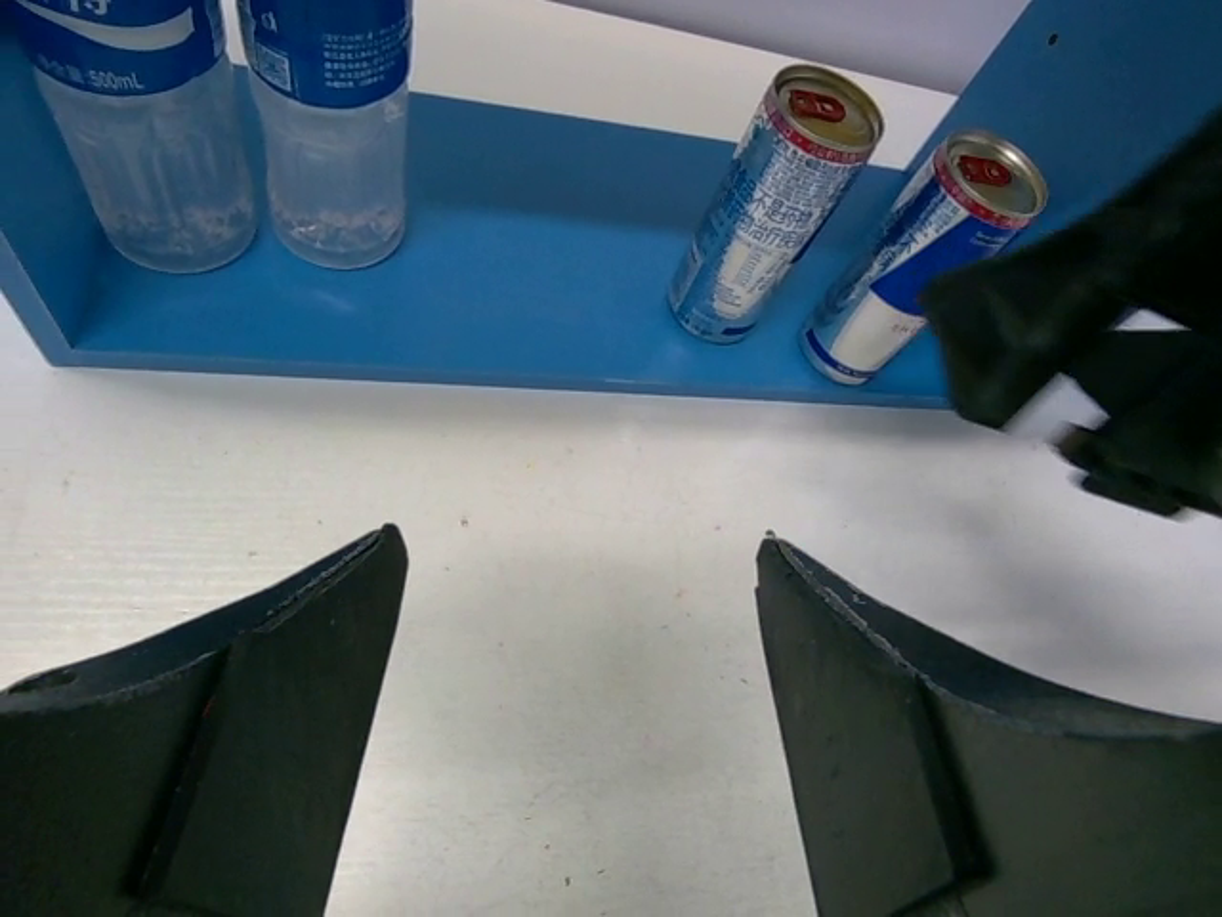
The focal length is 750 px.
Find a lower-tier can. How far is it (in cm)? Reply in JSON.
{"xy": [812, 134], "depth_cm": 30.0}
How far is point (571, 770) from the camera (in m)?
0.299
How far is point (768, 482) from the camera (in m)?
0.390
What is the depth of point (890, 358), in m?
0.410
